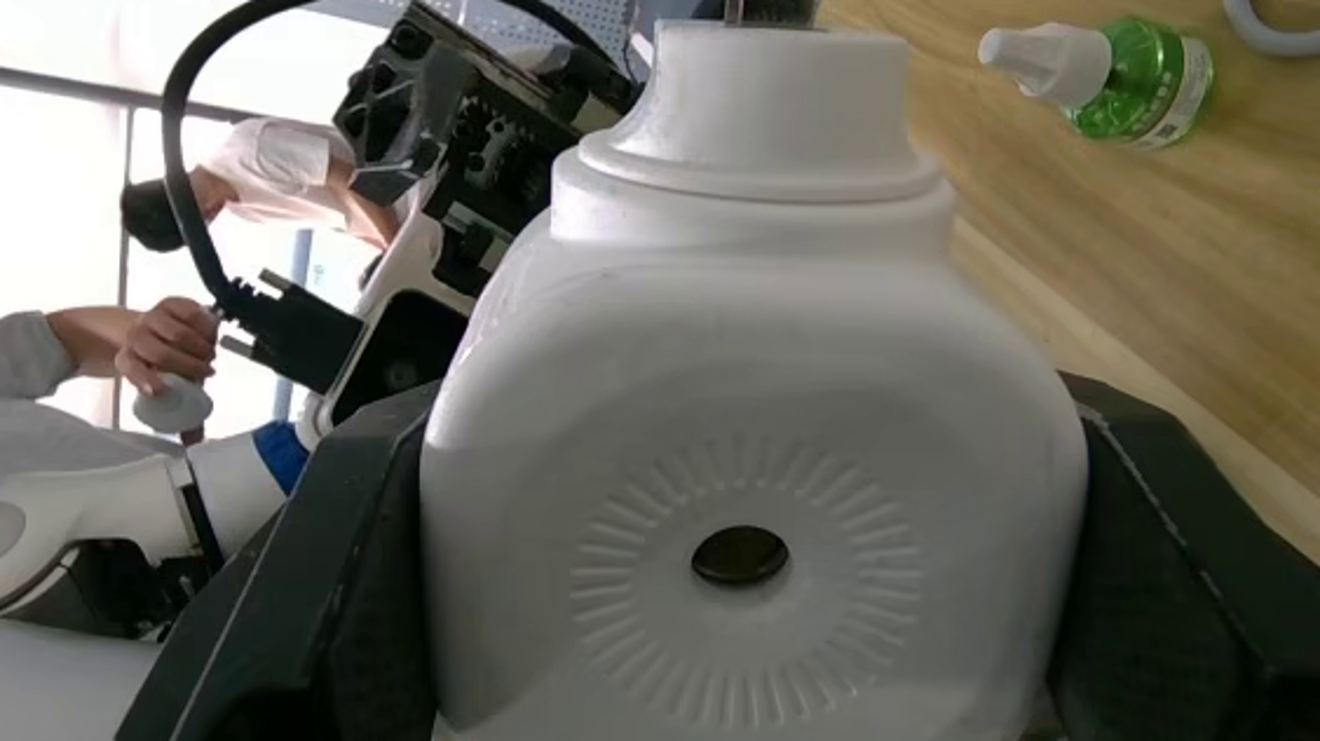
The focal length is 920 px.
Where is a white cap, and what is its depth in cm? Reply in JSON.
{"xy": [1058, 62], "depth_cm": 32.0}
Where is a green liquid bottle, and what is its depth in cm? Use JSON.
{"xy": [1131, 80], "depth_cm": 32.3}
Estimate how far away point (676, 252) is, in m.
0.072
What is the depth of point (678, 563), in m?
0.077
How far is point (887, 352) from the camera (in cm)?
6.9
